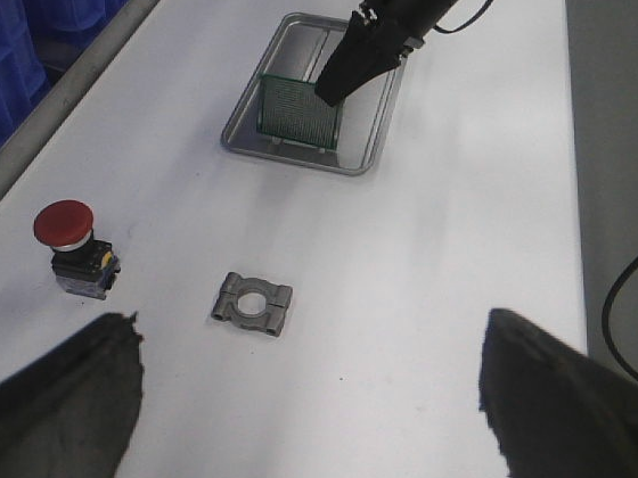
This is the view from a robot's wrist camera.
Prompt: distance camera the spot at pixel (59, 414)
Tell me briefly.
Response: I'd say 3 in.

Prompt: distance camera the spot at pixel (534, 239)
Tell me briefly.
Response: I'd say 19 in.

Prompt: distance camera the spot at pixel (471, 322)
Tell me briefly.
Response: I'd say 17 in.

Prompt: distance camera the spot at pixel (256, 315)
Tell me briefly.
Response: I'd say 16 in.

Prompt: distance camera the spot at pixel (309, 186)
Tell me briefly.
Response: I'd say 20 in.

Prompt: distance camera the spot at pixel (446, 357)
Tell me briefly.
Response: I'd say 16 in.

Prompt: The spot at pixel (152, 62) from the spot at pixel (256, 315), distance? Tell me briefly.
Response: 13 in or so.

